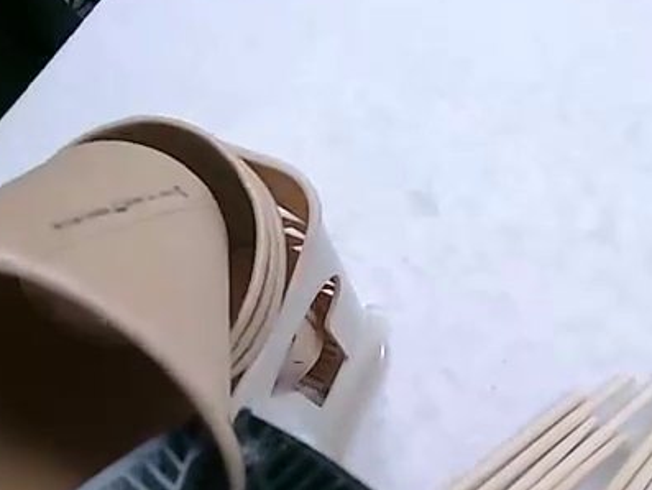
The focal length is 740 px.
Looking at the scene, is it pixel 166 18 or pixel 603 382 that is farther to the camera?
pixel 166 18

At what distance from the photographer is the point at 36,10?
0.712m

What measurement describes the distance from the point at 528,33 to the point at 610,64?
41mm

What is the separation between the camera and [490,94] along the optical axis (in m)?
0.363

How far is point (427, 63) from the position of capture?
378mm

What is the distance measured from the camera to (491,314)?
0.321 m

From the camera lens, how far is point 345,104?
1.250 ft

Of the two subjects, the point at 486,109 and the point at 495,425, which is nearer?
the point at 495,425

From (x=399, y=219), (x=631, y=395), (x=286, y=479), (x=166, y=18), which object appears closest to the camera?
(x=286, y=479)

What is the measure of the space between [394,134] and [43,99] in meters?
0.211

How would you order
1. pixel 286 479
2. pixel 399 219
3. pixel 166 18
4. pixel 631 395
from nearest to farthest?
pixel 286 479 → pixel 631 395 → pixel 399 219 → pixel 166 18

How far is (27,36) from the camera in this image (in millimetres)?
722

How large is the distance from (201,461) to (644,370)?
0.775 feet

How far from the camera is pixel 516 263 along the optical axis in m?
0.327

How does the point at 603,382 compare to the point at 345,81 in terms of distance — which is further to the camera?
the point at 345,81

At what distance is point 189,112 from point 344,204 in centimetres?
10.8

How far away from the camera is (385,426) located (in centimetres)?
31.4

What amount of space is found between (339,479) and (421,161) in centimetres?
25.9

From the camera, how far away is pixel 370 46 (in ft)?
1.279

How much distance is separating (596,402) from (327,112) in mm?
186

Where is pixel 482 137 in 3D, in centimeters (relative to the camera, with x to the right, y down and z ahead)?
(7.2, -4.9, 35.4)

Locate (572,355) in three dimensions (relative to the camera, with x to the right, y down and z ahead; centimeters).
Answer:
(9.9, 4.5, 30.8)

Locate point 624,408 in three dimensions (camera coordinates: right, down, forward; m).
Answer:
(0.115, 0.063, 0.294)
